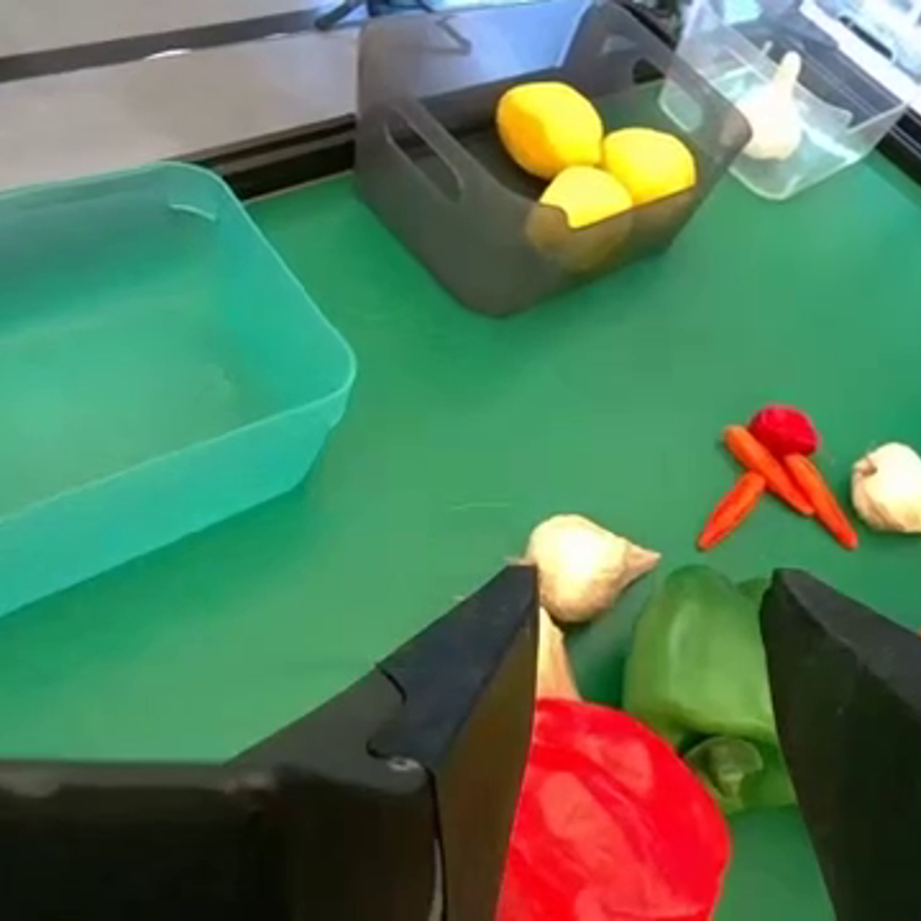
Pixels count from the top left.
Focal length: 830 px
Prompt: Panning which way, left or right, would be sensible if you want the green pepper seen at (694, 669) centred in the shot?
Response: right

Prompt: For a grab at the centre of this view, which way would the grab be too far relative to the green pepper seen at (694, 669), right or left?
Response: left

